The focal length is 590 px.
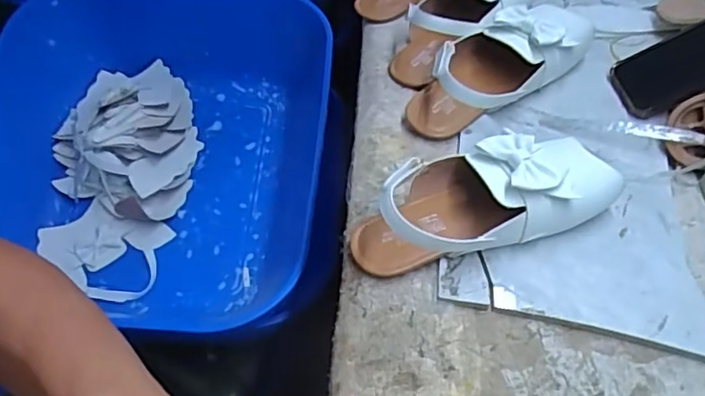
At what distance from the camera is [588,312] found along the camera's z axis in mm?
422

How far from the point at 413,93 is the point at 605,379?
311 mm

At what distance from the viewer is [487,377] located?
0.404m

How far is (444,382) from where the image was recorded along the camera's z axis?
1.320 feet

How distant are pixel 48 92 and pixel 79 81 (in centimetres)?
5.4

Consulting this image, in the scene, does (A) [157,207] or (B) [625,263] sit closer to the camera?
(B) [625,263]

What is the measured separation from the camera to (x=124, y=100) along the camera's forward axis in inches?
38.01

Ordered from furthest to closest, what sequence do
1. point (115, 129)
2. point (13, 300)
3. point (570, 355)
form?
point (115, 129)
point (570, 355)
point (13, 300)

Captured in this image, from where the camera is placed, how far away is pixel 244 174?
99.2 cm

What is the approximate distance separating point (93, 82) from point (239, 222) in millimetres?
383

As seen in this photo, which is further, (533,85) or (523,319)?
(533,85)

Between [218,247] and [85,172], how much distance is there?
0.248m

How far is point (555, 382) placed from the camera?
400 mm

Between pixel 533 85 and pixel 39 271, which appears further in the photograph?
pixel 533 85

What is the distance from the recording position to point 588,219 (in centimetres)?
46.3

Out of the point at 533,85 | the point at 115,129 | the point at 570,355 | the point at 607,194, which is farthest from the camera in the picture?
the point at 115,129

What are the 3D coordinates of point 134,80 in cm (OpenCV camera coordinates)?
(-37.2, -20.1, 101.2)

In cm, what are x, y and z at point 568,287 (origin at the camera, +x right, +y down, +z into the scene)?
(15.9, 6.5, 43.5)

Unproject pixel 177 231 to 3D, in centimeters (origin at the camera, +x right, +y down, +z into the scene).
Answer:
(-27.3, 5.3, 92.0)

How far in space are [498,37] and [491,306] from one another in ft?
0.853

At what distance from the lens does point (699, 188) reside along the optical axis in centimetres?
49.6

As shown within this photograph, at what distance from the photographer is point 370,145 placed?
55.1 centimetres

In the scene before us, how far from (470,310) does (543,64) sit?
24.8 cm
